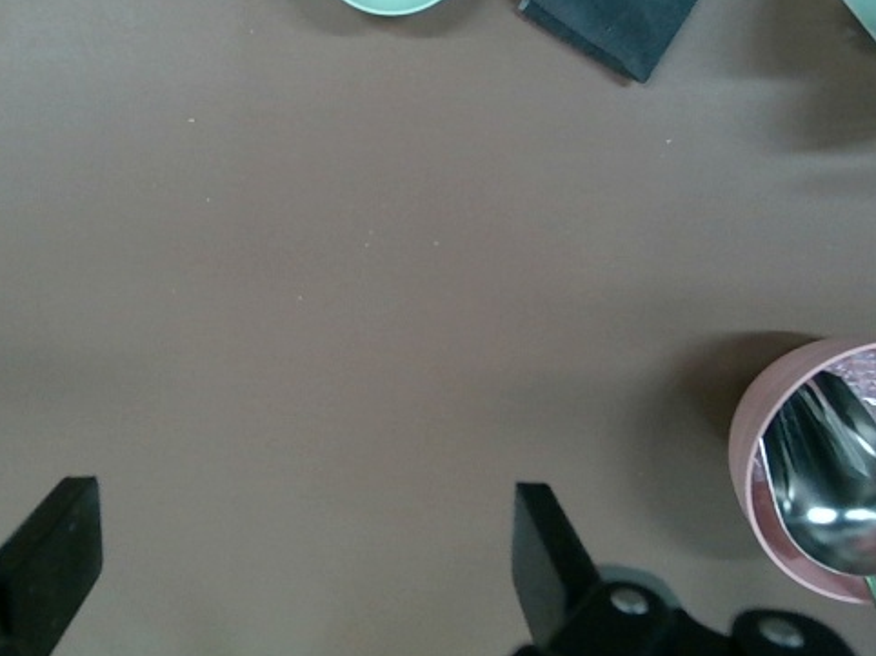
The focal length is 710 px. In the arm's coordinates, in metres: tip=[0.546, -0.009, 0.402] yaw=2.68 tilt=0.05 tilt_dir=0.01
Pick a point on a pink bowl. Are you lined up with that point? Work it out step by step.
Pink bowl: pixel (824, 357)
Going straight down, the gripper lands at: (361, 248)
Offset right in the image ≈ 0.315 m
Offset up in the image ≈ -0.063 m
Image right, in the arm's axes = (cos(yaw), sin(yaw)) = (cos(2.68), sin(2.68)) = (-0.895, 0.445)
Image up, in the arm's axes = (-sin(yaw), cos(yaw)) = (-0.445, -0.895)
Move = offset right × image right + offset up × image up = 0.315 × (-0.895, 0.445) + (-0.063) × (-0.445, -0.895) = (-0.254, 0.197) m
Goal = tip + move = (0.546, -0.009) + (-0.254, 0.197) = (0.292, 0.188) m
Distance to move = √((-0.254)² + 0.197²) = 0.321 m
Lined up (within 0.02 m)? 0.321 ≥ 0.02, so no
